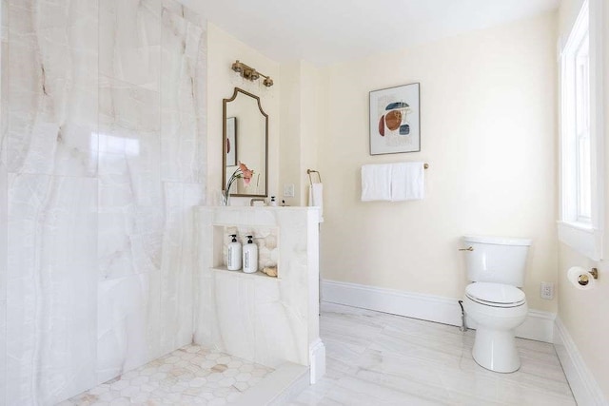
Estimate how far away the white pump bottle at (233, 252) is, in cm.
202.3
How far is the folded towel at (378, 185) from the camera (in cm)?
271.5
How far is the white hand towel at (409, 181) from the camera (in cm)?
259.4
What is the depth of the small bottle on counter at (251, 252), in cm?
196.2
